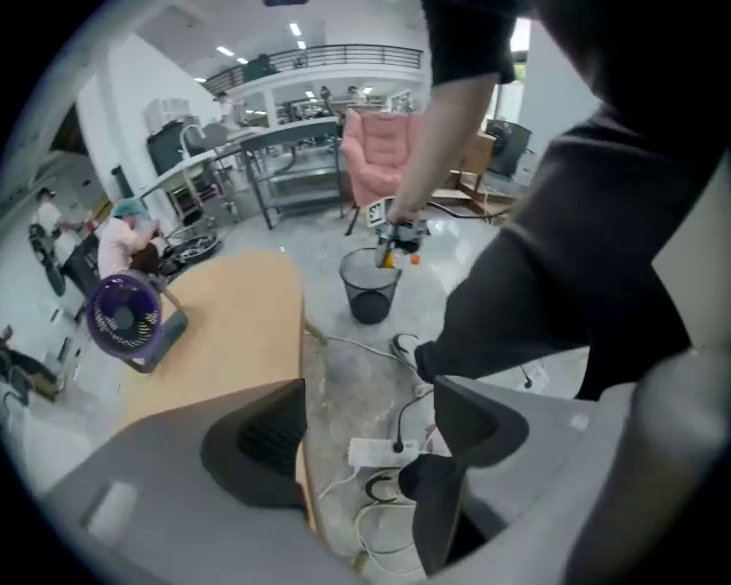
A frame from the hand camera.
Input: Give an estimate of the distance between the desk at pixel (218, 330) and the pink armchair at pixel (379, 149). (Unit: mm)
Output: 1501 millimeters
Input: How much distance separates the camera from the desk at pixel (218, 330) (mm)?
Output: 250 millimeters
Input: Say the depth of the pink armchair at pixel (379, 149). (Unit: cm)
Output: 109.3 centimeters
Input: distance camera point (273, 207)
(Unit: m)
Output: 1.260 meters
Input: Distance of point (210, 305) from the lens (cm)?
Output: 28.5 centimeters
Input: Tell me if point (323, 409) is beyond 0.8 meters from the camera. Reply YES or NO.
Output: NO
